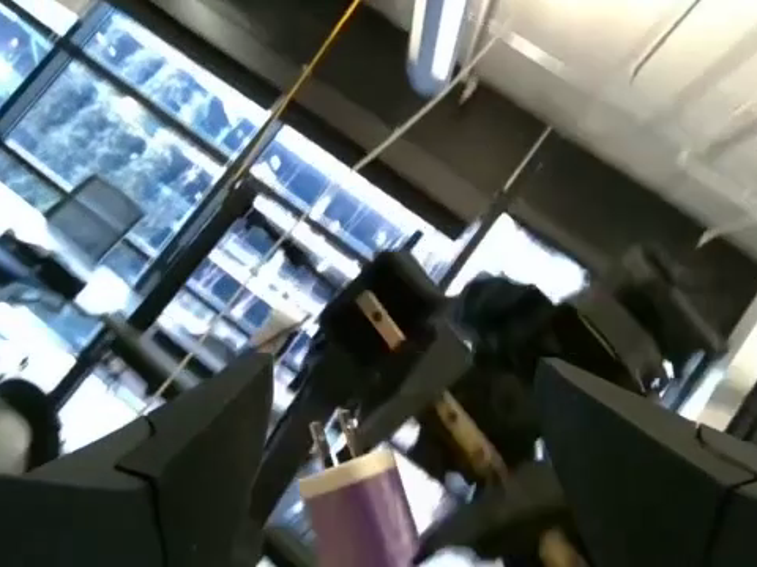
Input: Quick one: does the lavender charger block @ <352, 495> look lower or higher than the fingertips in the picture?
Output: lower
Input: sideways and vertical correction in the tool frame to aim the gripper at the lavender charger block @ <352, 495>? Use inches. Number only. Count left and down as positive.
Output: [+0.4, +2.2]
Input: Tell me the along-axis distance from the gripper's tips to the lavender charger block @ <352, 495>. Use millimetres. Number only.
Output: 27
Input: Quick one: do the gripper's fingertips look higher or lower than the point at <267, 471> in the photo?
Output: higher
